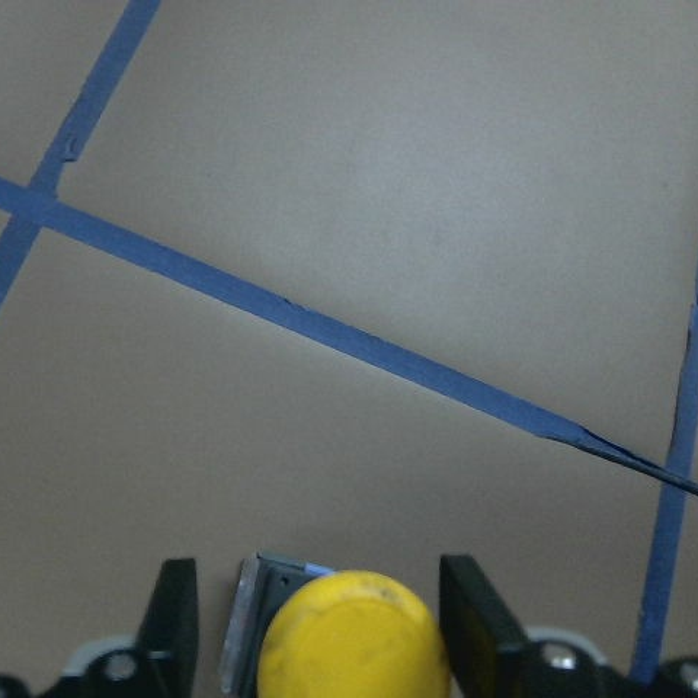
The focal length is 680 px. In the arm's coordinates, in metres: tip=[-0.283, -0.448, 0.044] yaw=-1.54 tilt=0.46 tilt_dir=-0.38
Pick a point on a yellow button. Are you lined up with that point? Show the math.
Yellow button: pixel (358, 633)
Spot straight below the gripper: (315, 592)
Error right in the picture ≈ -0.001 m
Error up in the picture ≈ -0.006 m
Picture right, in the arm's axes = (cos(yaw), sin(yaw)) = (cos(-1.54), sin(-1.54)) = (0.031, -1.000)
Picture up, in the arm's axes = (-sin(yaw), cos(yaw)) = (1.000, 0.031)
Move = error right * picture right + error up * picture up = -0.001 * (0.031, -1.000) + (-0.006) * (1.000, 0.031) = (-0.006, 0.001) m
Target = tip + move = (-0.283, -0.448) + (-0.006, 0.001) = (-0.289, -0.447) m
Distance to move = sqrt((-0.006)^2 + 0.001^2) = 0.006 m
Lined up (within 0.02 m)? 0.006 < 0.02, so yes
